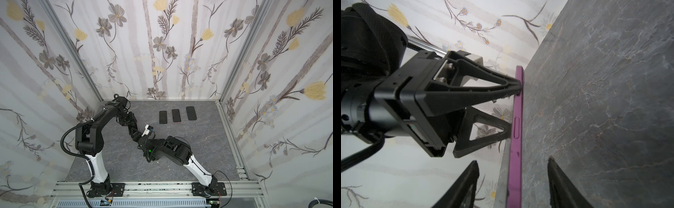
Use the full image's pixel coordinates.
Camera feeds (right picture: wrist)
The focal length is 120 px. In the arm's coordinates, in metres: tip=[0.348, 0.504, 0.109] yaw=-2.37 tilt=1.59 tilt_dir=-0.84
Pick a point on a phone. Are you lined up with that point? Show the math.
Phone: at (516, 126)
Where the gripper would land if it went straight down: (605, 190)
Error right in the picture ~ 0.032 m (measured in the arm's xy plane; from this camera angle, the point appears left of the landing spot)
Error up in the picture ~ 0.007 m
Picture right, in the arm's axes = (cos(yaw), sin(yaw)) = (cos(-2.37), sin(-2.37)) = (-0.717, -0.697)
Picture up, in the arm's axes = (-sin(yaw), cos(yaw)) = (0.697, -0.717)
Move = error right * picture right + error up * picture up = 0.032 * (-0.717, -0.697) + 0.007 * (0.697, -0.717) = (-0.018, -0.027) m
New position = tip + move = (0.348, 0.504) + (-0.018, -0.027) = (0.330, 0.477) m
Distance to move = sqrt((-0.018)**2 + (-0.027)**2) = 0.032 m
Lined up (within 0.02 m)? 0.032 >= 0.02, so no
